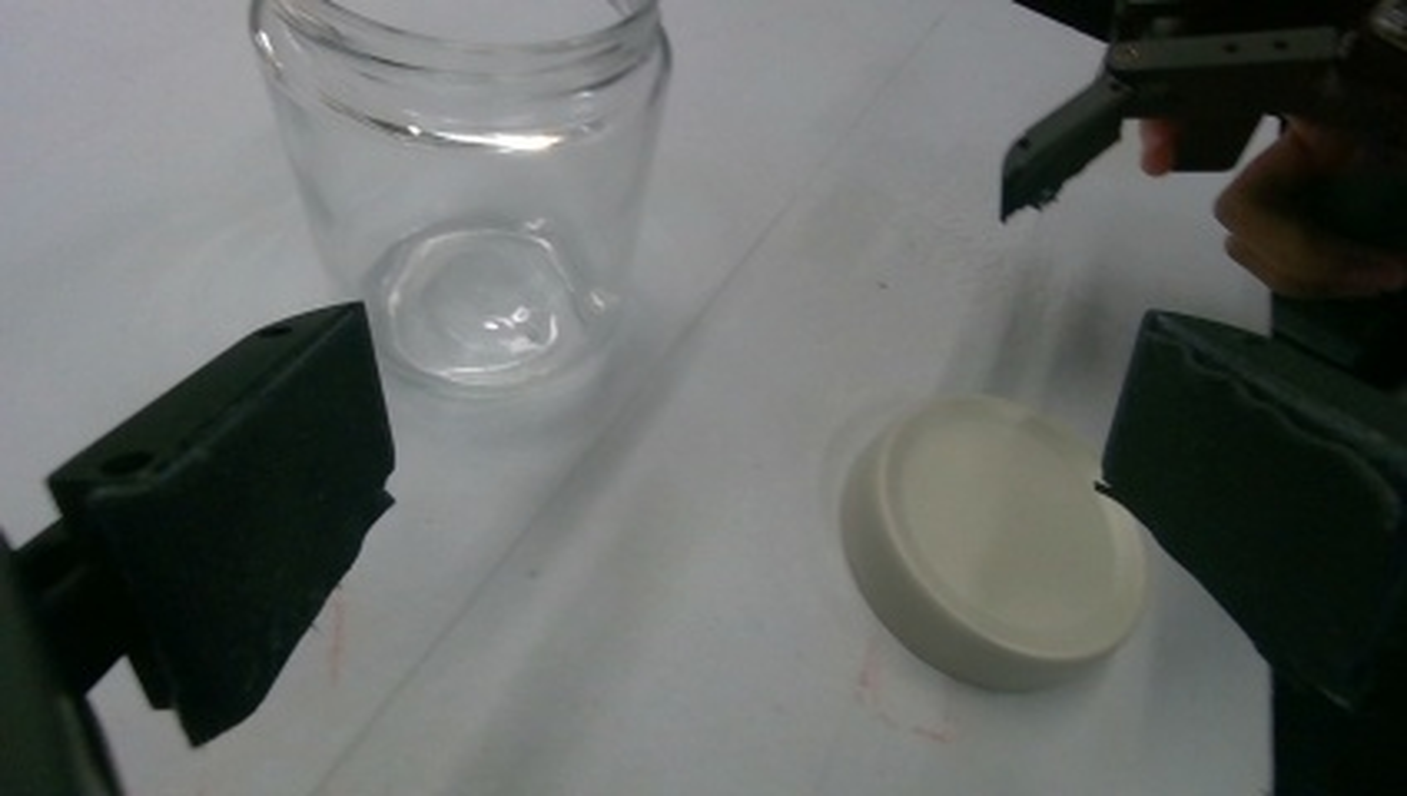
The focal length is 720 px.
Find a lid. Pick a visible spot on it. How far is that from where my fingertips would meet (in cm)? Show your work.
Where the fingertips would meet: at (735, 367), depth ≈ 10.8 cm
Lid: at (993, 538), depth ≈ 19.2 cm
Forward = object depth - fingertip depth = 19.2 - 10.8 = 8.4 cm
Right of the fingertips ≈ 7.3 cm
Down from the fingertips ≈ 4.2 cm
Straight-line distance = √(forward² + right² + down²) = √(8.4² + 7.3² + 4.2²) = 11.9 cm
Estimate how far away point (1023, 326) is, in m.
0.275
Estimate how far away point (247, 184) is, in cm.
23.2
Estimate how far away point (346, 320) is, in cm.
7.8
